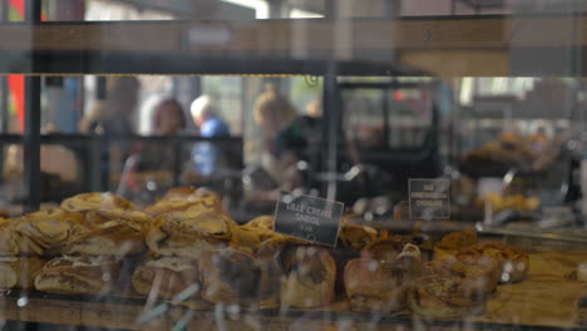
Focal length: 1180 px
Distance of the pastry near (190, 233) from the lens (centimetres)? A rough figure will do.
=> ~146 cm
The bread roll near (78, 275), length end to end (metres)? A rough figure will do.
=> ~0.10 m
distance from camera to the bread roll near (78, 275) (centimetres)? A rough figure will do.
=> ~144 cm
